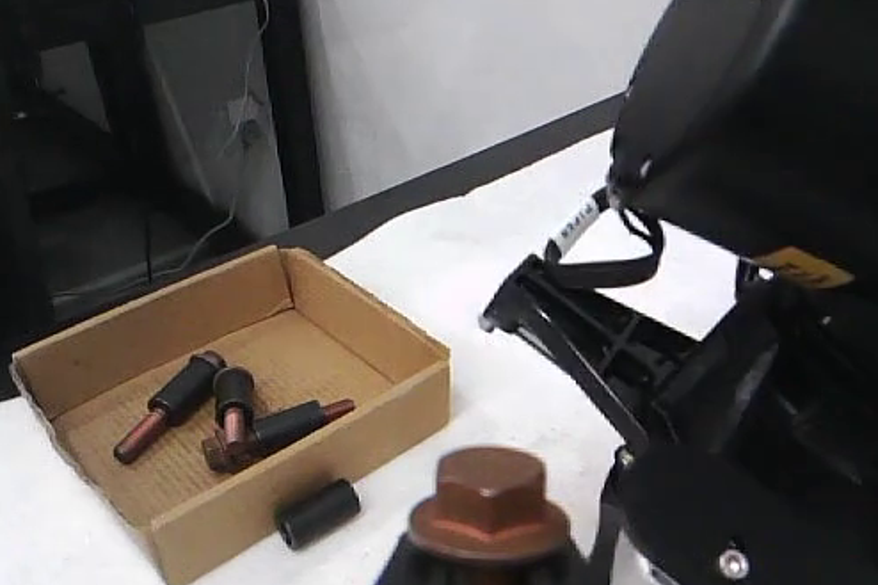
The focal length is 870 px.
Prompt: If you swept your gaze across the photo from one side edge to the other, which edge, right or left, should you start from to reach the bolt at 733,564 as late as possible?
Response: left

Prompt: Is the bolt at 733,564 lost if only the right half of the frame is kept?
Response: no

